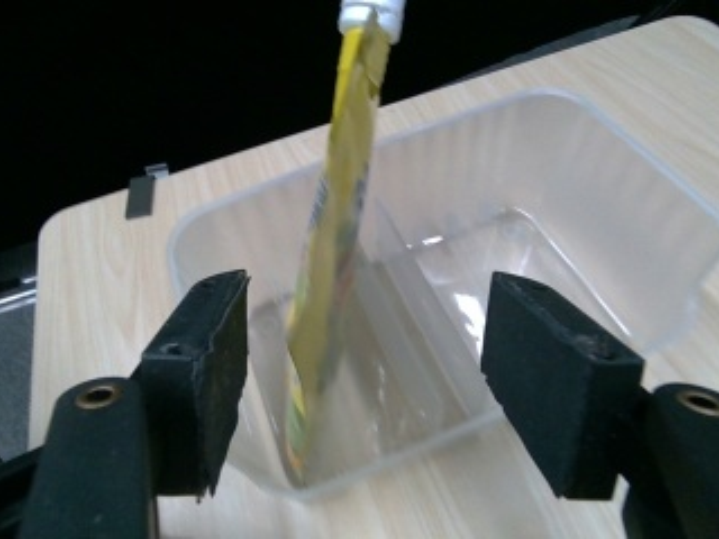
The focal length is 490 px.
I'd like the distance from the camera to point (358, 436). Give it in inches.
10.7 in.

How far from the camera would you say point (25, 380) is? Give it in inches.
40.2 in.

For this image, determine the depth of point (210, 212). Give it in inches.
10.3 in.

